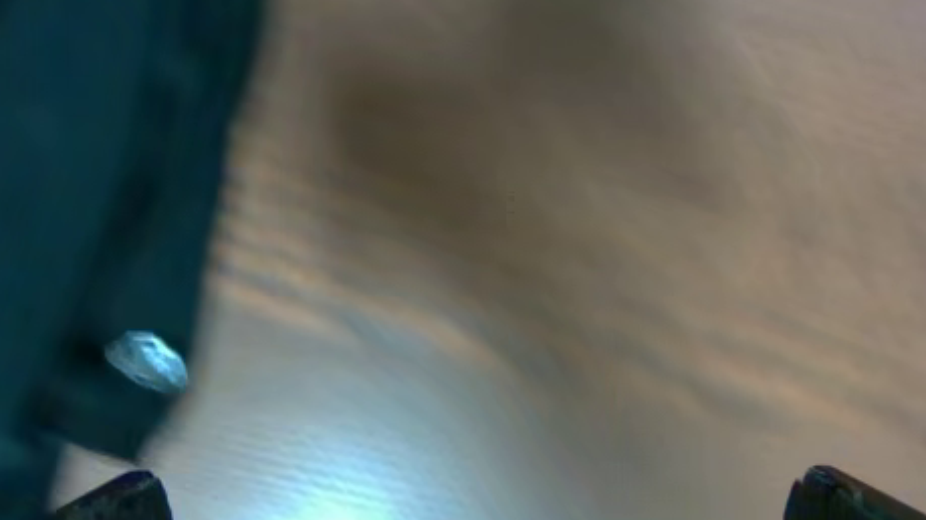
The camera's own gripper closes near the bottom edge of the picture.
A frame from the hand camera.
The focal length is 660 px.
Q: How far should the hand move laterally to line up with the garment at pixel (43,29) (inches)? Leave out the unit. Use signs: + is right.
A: -5
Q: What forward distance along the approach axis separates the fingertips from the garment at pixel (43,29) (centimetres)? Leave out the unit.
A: 15
